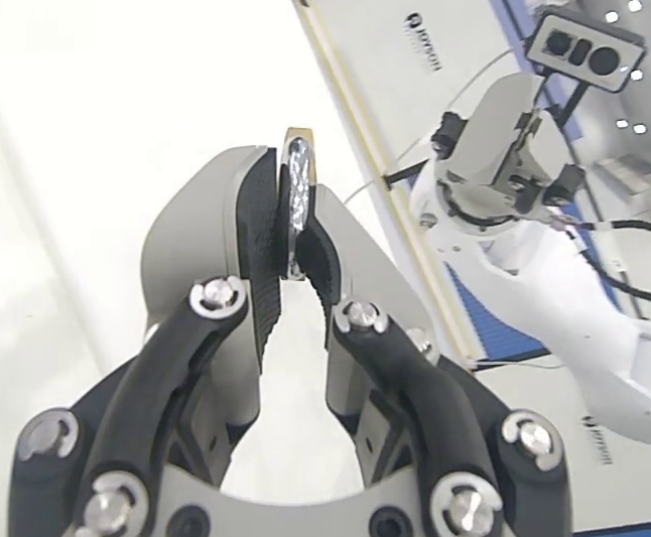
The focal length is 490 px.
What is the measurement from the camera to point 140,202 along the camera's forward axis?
295 mm

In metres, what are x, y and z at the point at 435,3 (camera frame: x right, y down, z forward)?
(0.691, -1.628, 2.804)

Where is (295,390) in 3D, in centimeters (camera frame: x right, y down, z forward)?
(-2.5, 9.9, 41.0)

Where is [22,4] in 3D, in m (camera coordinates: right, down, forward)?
(-0.172, -0.148, 0.241)

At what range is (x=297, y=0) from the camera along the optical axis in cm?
298.2

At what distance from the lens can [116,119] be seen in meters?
0.29

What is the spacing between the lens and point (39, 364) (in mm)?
217

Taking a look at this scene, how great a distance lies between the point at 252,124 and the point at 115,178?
204 millimetres

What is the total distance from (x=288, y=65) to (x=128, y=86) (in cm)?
32.1

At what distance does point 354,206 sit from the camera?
67.0 centimetres

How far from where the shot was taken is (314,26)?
3.05 metres

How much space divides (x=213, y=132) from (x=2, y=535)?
0.971 ft

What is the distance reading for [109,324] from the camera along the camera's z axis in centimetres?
25.6

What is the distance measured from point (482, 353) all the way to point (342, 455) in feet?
11.89

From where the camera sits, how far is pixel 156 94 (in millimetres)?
333

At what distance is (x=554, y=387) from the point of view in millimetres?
3758
